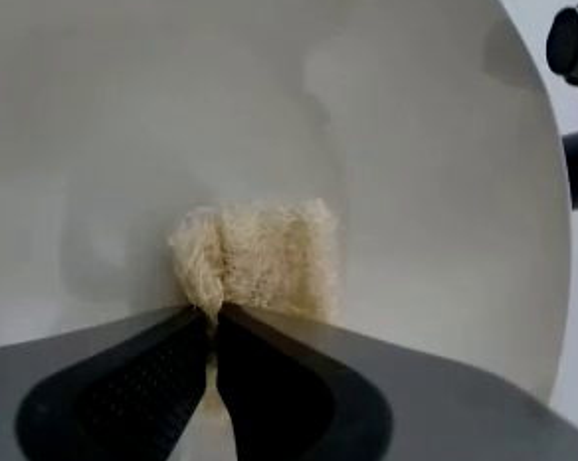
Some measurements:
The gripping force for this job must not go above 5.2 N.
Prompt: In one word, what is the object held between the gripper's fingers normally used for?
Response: Cleaning

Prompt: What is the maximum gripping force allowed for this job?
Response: The maximum gripping force allowed is 5.2 N.

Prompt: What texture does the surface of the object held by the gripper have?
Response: Rough and fibrous

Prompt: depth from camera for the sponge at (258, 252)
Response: 12.0 centimetres

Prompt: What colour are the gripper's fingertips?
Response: Black

